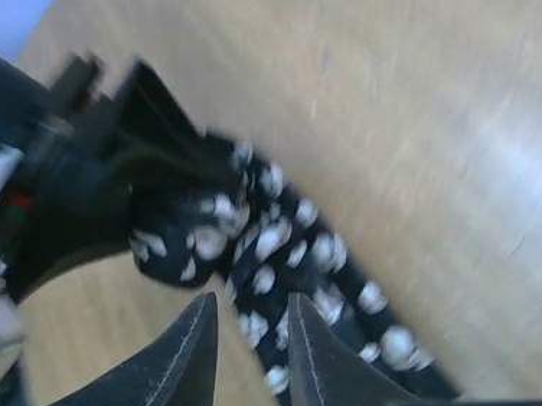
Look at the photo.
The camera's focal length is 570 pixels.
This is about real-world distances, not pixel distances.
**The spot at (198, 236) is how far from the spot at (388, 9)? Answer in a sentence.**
The spot at (198, 236) lies at a distance from the spot at (388, 9) of about 5.7 in.

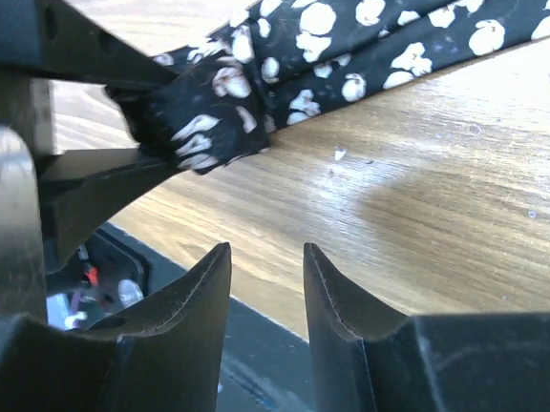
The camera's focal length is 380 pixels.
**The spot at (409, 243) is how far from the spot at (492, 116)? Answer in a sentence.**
The spot at (409, 243) lies at a distance from the spot at (492, 116) of about 2.5 in.

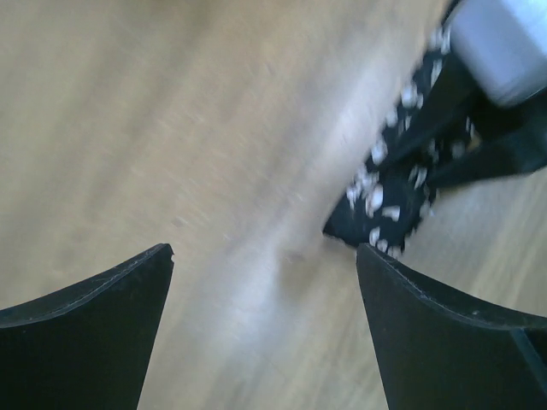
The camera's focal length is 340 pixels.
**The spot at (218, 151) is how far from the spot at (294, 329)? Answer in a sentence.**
The spot at (218, 151) lies at a distance from the spot at (294, 329) of about 6.9 in.

